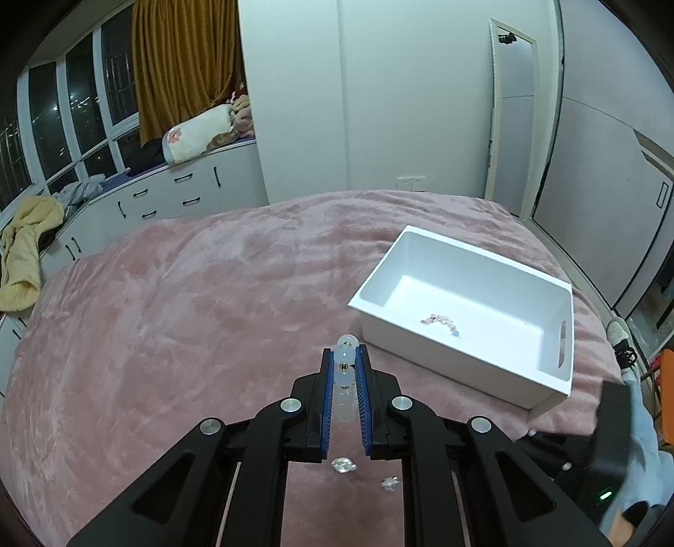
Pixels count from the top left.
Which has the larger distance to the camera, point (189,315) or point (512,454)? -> Point (189,315).
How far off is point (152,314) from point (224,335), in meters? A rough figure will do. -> 0.18m.
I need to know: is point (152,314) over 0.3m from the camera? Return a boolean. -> True
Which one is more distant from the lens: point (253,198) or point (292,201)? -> Point (253,198).
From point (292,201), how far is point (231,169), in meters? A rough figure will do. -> 0.91m.
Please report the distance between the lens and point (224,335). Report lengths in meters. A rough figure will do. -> 0.38m.
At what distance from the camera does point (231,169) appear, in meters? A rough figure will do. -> 1.29m.
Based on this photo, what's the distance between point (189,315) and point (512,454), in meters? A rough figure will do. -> 0.47m.
